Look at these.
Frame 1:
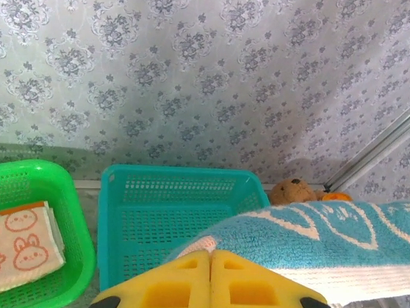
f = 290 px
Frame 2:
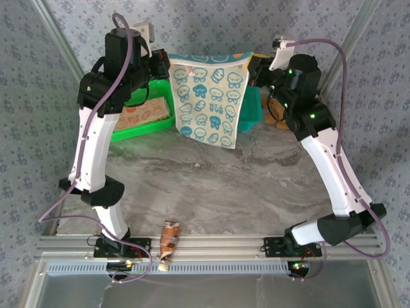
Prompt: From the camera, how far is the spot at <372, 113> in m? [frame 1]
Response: 0.694 metres

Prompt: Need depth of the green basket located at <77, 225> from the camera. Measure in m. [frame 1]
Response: 0.479 metres

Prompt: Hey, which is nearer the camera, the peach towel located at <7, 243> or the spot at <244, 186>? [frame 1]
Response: The peach towel located at <7, 243>

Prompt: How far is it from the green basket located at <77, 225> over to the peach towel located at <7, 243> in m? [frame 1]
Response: 0.114 metres

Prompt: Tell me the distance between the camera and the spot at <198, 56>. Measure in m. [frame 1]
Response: 0.474 metres

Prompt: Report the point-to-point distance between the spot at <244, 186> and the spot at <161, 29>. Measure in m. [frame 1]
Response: 0.399 metres

